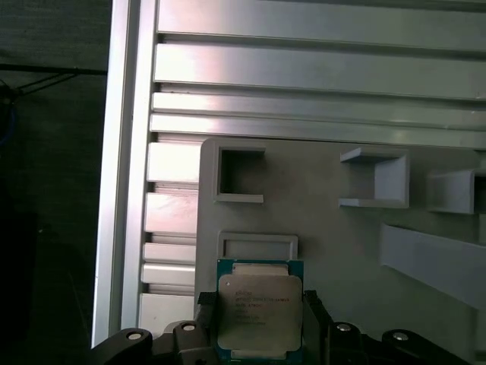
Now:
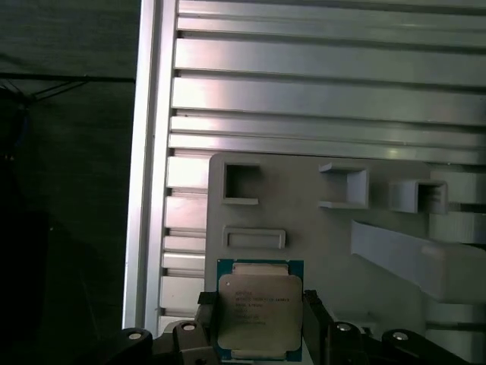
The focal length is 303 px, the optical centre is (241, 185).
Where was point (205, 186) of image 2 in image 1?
[195, 180]
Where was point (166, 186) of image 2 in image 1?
[147, 180]
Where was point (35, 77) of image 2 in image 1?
[20, 68]
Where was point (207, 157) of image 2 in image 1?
[198, 144]
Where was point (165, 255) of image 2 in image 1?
[145, 266]
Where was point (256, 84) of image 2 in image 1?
[259, 51]
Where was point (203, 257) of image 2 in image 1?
[192, 269]
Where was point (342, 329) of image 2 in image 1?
on the gripper
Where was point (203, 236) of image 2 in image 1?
[193, 243]
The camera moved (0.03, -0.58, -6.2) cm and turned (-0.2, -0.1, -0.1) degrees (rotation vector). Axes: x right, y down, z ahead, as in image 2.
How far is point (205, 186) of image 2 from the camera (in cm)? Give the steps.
Match in image 1: (195, 180)
Lens distortion: small
With the camera's turn undone = (195, 180) rotated by (0.2, 0.1, 0.1) degrees = (196, 179)
Disparity in x = 196 - 205 = -9 px, too small to triangulate
Depth ≈ 30.2 cm
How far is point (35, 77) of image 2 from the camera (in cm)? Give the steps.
Match in image 1: (20, 68)
Lens distortion: small
With the camera's turn undone = (20, 68) rotated by (0.2, 0.1, 0.1) degrees = (21, 67)
Disparity in x = 21 - 35 = -14 px
Pixels from centre = 21 - 241 = -220 px
Depth = (focal length · move right - pixels from centre · move ahead) / disparity = (303 · 0.03 - (-220) · (-6.2)) / (-14) = (9.09 - 1364) / (-14) = -1354.91 / (-14) = 96.8 cm
